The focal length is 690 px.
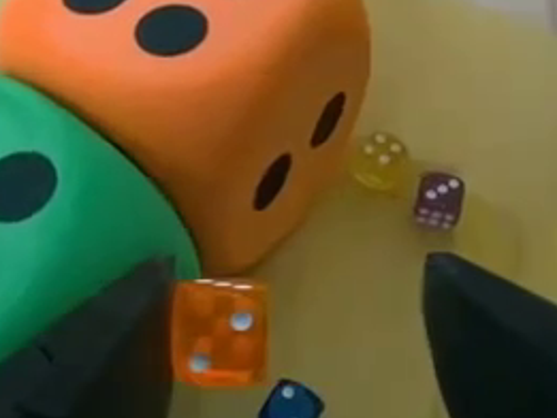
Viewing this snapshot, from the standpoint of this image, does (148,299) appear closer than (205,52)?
Yes

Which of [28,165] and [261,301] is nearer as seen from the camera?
[261,301]

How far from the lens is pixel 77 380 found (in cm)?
6.6

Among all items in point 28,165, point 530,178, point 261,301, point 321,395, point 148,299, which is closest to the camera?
point 148,299

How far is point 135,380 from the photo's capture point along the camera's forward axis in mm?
78

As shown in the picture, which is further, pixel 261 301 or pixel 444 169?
pixel 444 169

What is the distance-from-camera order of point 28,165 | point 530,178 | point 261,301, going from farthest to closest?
point 530,178 > point 28,165 > point 261,301

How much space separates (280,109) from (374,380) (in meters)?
0.08

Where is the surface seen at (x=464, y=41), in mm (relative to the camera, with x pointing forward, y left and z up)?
(198, -53, 48)

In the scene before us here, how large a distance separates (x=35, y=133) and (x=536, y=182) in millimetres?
161

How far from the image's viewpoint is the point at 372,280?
0.21 metres

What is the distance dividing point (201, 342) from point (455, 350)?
0.04 m

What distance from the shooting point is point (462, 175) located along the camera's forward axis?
0.760ft

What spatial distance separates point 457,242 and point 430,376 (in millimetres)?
44

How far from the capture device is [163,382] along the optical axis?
9.3 cm

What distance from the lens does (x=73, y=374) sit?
0.221ft

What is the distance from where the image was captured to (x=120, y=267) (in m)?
0.14

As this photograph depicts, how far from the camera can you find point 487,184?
23.0 centimetres

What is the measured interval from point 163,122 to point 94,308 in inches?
2.84

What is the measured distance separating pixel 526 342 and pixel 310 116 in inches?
4.38

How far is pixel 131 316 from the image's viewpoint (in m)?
0.08

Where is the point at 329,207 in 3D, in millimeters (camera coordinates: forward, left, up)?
(225, -16, 1)

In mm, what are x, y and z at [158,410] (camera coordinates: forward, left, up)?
(91, 16, -26)
